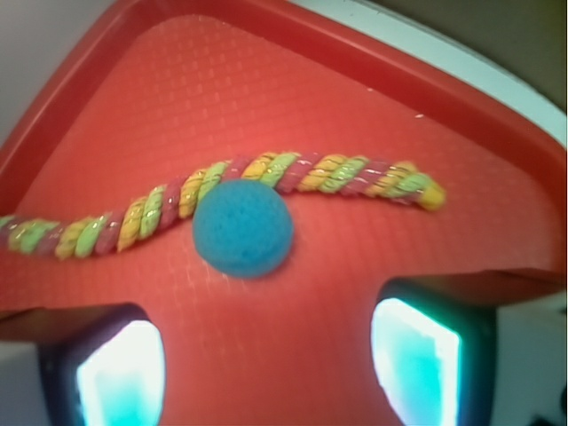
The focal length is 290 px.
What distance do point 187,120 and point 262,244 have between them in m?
0.091

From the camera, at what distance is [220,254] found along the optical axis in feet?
0.358

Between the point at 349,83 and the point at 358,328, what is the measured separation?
0.129 metres

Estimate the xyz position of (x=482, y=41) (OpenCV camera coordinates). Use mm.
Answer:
(128, -106, 161)

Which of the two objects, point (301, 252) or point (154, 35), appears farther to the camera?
point (154, 35)

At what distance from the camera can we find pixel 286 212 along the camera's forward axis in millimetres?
117

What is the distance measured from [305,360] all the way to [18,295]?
152 mm

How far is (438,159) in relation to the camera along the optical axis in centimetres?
15.0

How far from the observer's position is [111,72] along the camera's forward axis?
0.551 ft

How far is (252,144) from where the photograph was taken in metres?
0.155

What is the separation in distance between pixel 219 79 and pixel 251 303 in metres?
0.123

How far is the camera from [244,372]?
133 millimetres

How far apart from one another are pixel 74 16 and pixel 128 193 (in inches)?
4.81

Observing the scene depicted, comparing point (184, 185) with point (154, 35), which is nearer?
point (184, 185)

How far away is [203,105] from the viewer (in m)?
0.161

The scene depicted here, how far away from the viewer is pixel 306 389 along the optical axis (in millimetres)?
131

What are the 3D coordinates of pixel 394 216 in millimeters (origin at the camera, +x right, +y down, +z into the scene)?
(62, 0, 144)

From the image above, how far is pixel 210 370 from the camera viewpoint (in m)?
0.134

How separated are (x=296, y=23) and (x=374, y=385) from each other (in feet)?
0.616

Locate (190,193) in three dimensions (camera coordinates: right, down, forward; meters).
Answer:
(-0.037, -0.011, 0.136)
